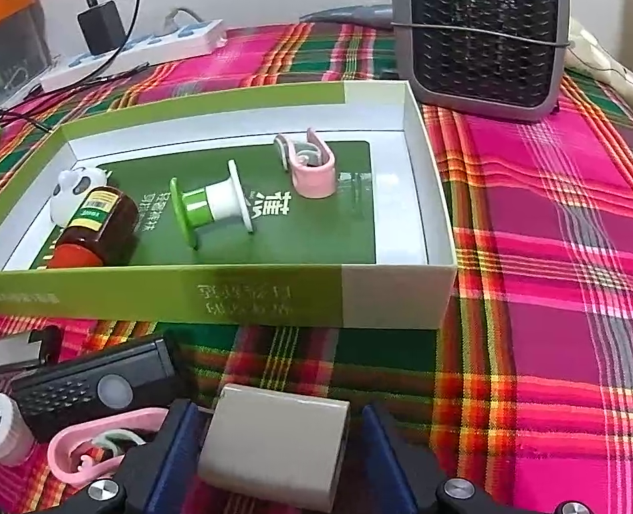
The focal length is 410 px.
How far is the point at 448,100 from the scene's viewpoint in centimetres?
25.5

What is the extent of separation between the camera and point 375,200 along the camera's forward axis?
0.659 ft

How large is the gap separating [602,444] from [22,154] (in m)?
0.46

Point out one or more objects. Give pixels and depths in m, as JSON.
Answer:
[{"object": "heater", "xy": [480, 19], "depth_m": 0.209}]

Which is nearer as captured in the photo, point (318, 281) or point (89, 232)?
point (318, 281)

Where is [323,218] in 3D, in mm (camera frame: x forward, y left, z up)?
(194, -4, 18)

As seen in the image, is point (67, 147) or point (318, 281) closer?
point (318, 281)

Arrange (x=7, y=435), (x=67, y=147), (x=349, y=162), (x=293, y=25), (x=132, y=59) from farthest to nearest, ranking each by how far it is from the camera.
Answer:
(x=293, y=25) > (x=132, y=59) > (x=67, y=147) > (x=349, y=162) > (x=7, y=435)

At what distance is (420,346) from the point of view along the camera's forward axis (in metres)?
0.14

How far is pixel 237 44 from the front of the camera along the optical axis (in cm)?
42.8

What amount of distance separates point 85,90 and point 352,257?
16.68 inches

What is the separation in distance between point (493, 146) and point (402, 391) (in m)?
0.17

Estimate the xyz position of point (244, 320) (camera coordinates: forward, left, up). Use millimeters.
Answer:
(153, 27, -24)

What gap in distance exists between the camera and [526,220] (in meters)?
0.19

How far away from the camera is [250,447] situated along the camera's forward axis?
0.10 m

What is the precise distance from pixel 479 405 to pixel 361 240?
3.44 inches

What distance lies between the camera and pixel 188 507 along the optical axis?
0.11 m

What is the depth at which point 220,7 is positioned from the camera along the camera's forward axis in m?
0.56
